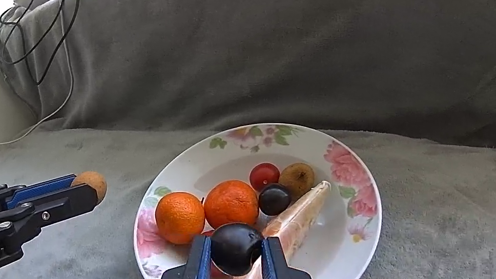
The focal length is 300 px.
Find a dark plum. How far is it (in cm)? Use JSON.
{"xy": [237, 249], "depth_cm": 12.0}
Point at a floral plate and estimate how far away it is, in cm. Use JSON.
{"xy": [348, 273], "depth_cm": 15.9}
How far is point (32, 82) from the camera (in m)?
0.42
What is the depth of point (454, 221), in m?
0.19
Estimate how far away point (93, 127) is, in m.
0.42
